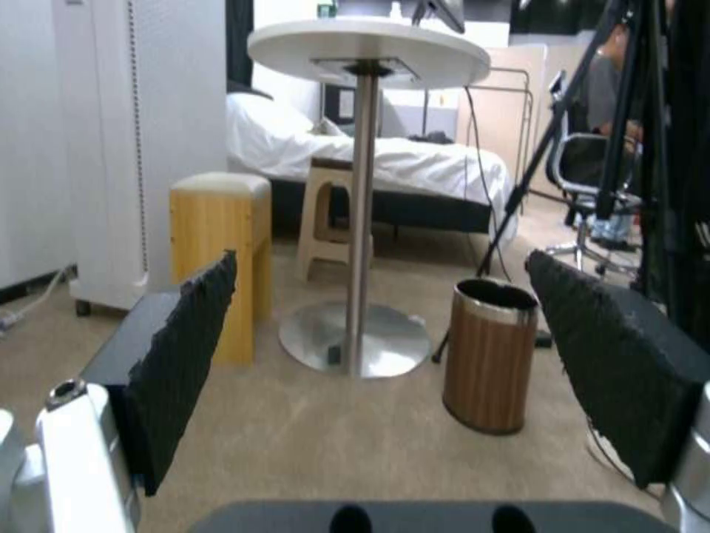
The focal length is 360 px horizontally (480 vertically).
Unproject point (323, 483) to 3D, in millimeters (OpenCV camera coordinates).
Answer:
(-71, 362, 798)

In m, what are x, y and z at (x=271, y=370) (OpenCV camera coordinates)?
(-0.271, 0.252, 1.162)

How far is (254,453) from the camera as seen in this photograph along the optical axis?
858mm

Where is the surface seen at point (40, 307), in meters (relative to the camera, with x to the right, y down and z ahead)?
(-1.257, 0.123, 1.424)

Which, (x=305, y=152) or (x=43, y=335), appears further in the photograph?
(x=305, y=152)

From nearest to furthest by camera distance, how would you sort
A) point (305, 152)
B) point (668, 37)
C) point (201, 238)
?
point (668, 37)
point (201, 238)
point (305, 152)

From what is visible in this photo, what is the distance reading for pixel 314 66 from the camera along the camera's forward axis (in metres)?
1.188

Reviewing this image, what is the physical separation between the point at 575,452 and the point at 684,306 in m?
0.367

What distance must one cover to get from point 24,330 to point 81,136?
0.557 meters

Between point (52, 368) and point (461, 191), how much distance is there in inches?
95.29

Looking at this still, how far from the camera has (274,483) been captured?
2.598 ft

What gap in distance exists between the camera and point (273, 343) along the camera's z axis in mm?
1305

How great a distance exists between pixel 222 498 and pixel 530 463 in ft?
2.369

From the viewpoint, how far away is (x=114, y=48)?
1218mm

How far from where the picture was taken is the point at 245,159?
109.44 inches

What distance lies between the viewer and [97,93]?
125.7 cm

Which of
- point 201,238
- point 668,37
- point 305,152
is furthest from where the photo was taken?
point 305,152

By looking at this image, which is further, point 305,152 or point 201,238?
point 305,152

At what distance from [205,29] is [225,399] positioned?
1.241 meters

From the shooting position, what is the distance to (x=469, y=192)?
2.660 meters

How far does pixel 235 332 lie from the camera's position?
1.156m

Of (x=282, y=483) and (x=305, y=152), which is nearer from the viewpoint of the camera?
(x=282, y=483)

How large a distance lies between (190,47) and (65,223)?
2.888 feet
